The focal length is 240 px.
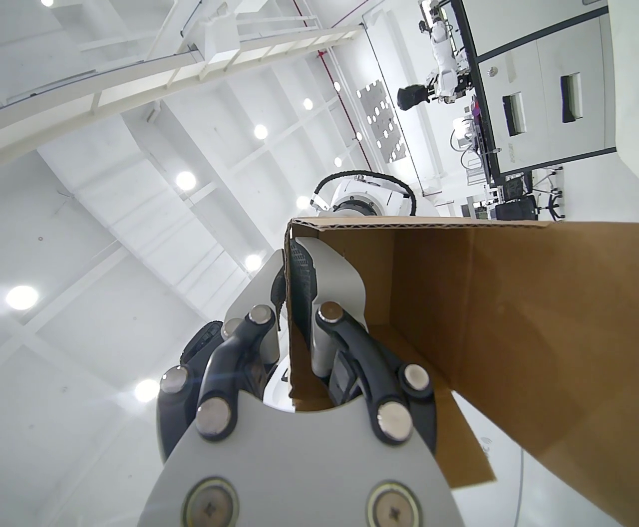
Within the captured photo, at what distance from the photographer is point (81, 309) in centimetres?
414.4

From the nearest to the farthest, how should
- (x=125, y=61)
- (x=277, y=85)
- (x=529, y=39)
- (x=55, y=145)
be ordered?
(x=529, y=39) < (x=55, y=145) < (x=125, y=61) < (x=277, y=85)

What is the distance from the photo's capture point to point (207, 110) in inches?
192.37

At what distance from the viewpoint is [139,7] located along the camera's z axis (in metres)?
3.827

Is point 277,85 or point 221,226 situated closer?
point 221,226

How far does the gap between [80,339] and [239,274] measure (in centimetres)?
300.1

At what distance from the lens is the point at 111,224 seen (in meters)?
3.967

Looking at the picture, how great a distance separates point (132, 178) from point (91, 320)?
2.658 meters

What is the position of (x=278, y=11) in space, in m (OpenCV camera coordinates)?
(-0.835, -6.166, 5.620)

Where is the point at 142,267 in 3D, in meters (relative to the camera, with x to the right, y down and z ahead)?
(-3.244, 0.201, 4.532)

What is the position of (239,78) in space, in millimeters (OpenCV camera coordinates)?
(-1669, -4119, 5355)

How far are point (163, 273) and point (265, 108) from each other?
4389mm

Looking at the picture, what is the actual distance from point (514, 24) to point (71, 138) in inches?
228.19

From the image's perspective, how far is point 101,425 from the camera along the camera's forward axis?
4178 mm

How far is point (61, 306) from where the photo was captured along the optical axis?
3990 mm

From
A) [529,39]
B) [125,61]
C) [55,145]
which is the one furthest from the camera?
[125,61]

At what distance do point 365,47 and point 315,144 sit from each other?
2.823 meters

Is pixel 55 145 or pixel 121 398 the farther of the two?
pixel 121 398

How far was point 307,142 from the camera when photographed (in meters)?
6.121

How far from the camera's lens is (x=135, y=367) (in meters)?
4.419

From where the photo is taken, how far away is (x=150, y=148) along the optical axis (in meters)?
4.612

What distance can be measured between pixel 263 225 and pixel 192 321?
2384 mm
